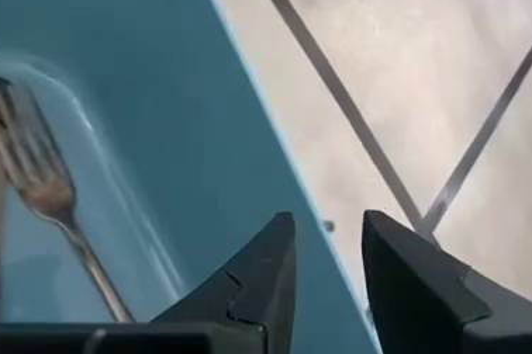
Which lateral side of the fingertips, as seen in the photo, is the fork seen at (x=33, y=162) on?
left
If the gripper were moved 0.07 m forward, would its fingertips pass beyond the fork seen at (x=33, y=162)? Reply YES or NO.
NO
